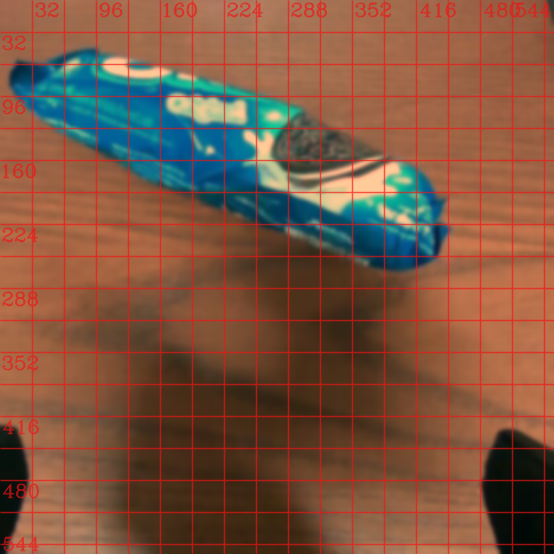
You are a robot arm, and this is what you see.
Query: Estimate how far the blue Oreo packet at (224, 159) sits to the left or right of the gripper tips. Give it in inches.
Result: Left by 0.4 in
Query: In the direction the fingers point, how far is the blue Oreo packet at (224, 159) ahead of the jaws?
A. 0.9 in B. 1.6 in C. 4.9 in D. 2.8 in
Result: C
